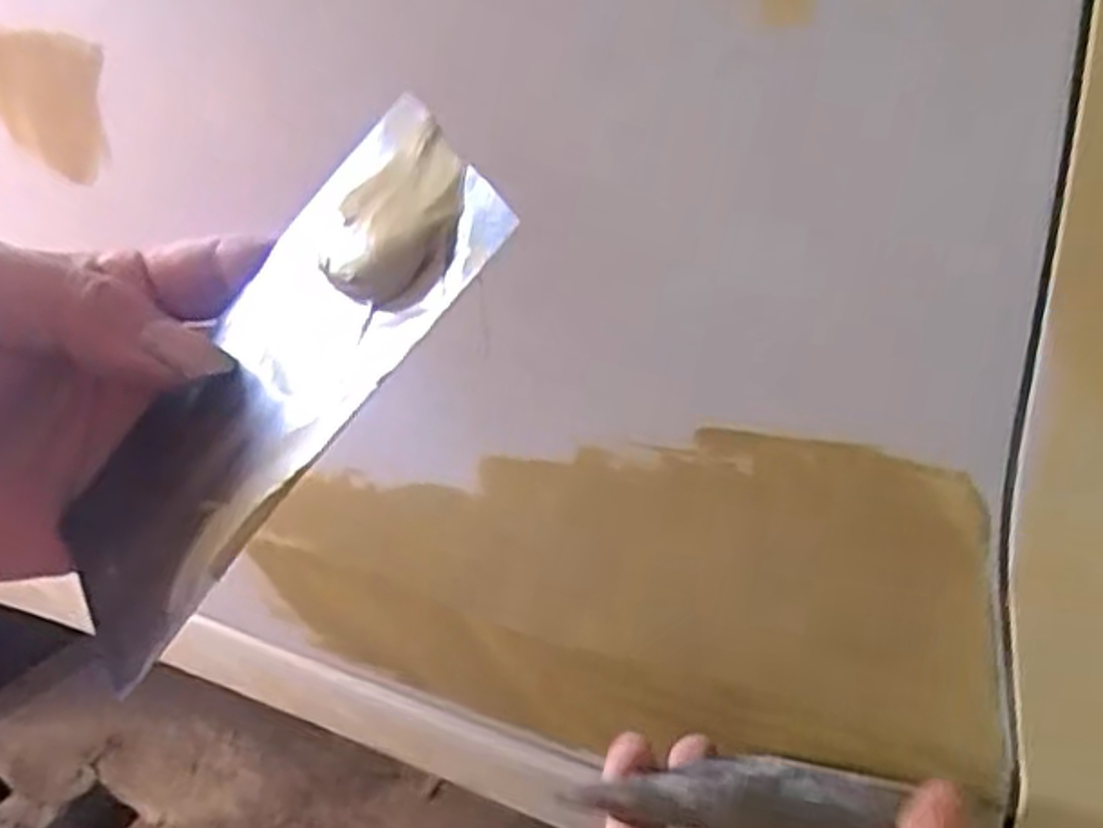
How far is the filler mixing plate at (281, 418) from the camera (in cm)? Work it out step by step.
Opposite edges: (459, 157), (88, 607)
Real size ≈ 13.1 cm
Size in the image = √((459 - 88)² + (607 - 157)²) = 583 px
Focal length ≈ 1060 px
Distance = focal length · real size / size in the image = 1060 · 13.1 / 583 = 23.8 cm
